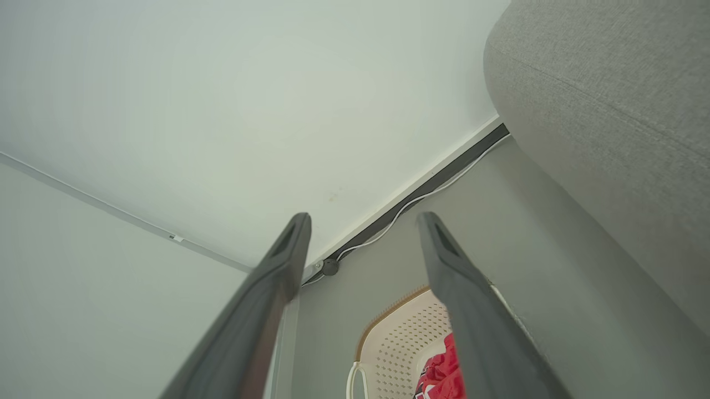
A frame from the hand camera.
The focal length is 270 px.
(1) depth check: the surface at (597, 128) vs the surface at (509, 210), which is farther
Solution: The surface at (509, 210)
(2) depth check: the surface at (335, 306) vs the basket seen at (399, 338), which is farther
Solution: The surface at (335, 306)
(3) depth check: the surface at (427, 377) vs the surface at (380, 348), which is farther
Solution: The surface at (380, 348)
